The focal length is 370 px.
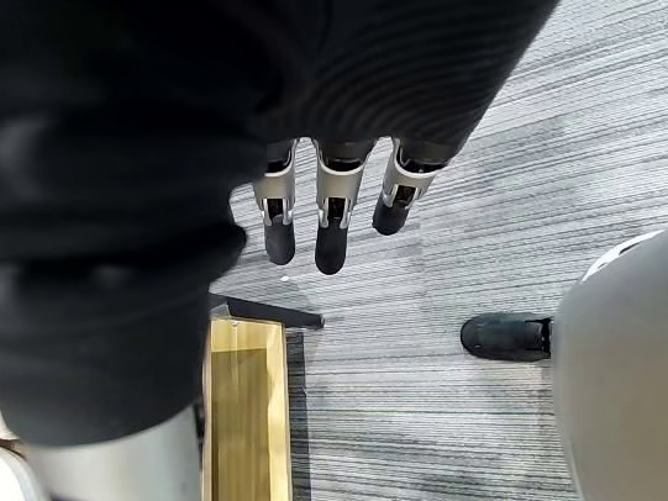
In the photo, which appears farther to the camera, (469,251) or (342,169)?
(469,251)

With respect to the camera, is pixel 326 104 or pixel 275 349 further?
pixel 275 349

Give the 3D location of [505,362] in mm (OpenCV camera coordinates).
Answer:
(240, 158, 533)

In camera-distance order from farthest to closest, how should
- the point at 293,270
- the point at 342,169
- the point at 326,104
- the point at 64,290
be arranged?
the point at 293,270 > the point at 342,169 > the point at 326,104 > the point at 64,290

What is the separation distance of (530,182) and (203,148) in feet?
1.996

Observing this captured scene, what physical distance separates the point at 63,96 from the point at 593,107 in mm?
680

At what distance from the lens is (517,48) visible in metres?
0.068

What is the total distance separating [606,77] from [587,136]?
8.9 cm

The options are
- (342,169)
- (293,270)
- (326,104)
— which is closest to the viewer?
(326,104)

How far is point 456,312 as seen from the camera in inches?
22.48

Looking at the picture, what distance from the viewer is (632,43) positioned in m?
0.564

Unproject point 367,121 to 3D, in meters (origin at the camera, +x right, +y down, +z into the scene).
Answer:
(0.006, -0.026, 0.077)

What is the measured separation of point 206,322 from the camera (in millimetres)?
63

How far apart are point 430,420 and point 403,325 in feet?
0.482

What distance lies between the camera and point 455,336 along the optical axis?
0.564 metres

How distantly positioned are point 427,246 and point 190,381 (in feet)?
1.887

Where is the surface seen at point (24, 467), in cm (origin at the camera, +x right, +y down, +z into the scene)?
(-21.1, 14.8, 22.6)

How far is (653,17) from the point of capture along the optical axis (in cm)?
55.9

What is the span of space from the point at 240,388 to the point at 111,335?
1.852ft

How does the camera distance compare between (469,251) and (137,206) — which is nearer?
(137,206)

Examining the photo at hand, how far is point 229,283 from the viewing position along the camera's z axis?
764 millimetres

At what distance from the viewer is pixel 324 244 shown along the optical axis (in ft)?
0.571

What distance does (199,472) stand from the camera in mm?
68
